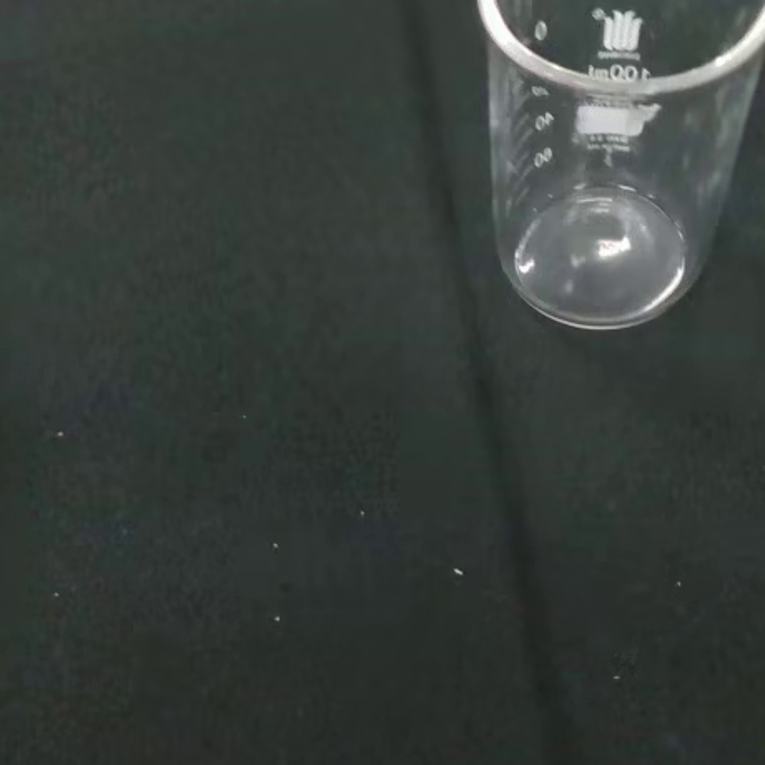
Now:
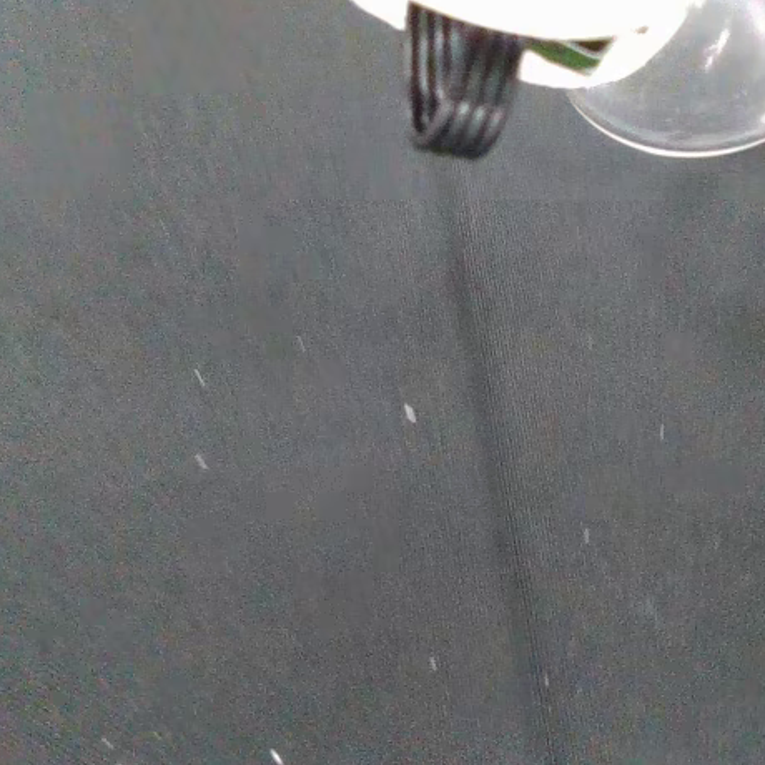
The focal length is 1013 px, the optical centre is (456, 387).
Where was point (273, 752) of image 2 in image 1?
out of view
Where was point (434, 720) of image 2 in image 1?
out of view
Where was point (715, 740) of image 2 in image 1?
out of view
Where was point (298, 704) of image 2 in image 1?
out of view
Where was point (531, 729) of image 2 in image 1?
out of view
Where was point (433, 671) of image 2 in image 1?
out of view
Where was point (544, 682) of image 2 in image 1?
out of view
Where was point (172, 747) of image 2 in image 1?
out of view
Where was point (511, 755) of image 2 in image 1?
out of view
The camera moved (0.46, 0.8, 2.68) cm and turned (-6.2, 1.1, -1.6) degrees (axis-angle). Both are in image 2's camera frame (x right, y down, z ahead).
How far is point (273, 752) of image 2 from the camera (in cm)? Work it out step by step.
Same point in image 1: out of view, so can't triangulate
Estimated depth ≈ 17.1 cm
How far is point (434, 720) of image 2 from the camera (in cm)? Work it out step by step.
Same point in image 1: out of view, so can't triangulate
Estimated depth ≈ 17.2 cm
